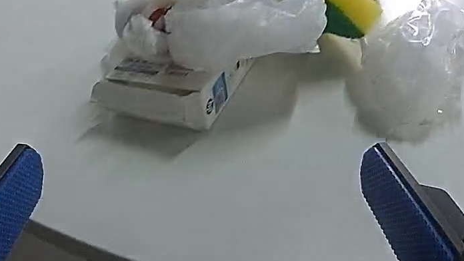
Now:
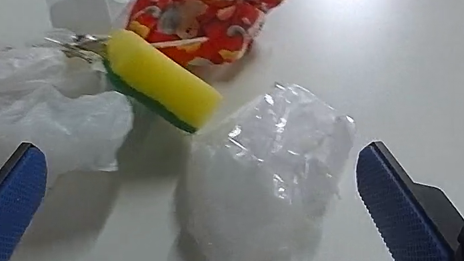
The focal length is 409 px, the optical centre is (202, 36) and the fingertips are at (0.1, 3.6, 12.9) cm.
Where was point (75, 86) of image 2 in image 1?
out of view
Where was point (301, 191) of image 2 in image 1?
[453, 65]
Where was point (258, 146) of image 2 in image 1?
[421, 34]
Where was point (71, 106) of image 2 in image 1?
[283, 3]
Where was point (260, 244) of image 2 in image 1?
[427, 106]
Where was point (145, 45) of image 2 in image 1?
out of view
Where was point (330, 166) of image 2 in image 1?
out of view
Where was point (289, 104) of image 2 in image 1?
[433, 12]
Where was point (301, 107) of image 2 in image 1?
[442, 13]
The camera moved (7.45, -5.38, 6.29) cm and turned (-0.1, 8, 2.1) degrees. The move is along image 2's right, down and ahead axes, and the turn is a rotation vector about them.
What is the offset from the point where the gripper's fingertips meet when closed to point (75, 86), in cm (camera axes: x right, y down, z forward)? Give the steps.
Same point in image 1: out of view, so can't triangulate
Depth ≈ 19.2 cm
Right of the camera ≈ -6.2 cm
Down from the camera ≈ 2.5 cm
From the fingertips = (right, down, depth) − fingertips = (-6.2, 2.5, 19.2) − (0.1, 3.6, 12.9) = (-6.3, -1.1, 6.3) cm
Between the fingers? no
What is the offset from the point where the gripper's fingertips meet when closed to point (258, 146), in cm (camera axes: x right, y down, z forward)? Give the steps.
Same point in image 1: (421, 34)
Lens distortion: significant, but it mostly cancels in the depth
Corrected for the turn = (421, 34) rotated by (0.1, -8, -2.1) degrees = (352, 27)
Disparity in y = 27 − 146 = -119 px
Pixels from centre = 27 − 36 = -9 px
Depth = (focal length × move down − pixels from centre × move ahead) ÷ disparity = (409 × (-5.38) − (-9) × 6.29) ÷ (-119) = (-2200.42 − (-56.61)) ÷ (-119) = -2143.81 ÷ (-119) = 18.0 cm
Right of the camera ≈ 2.6 cm
Down from the camera ≈ 5.0 cm
From the fingertips = (right, down, depth) − fingertips = (2.6, 5.0, 18.0) − (0.1, 3.6, 12.9) = (2.5, 1.4, 5.1) cm
Between the fingers? no
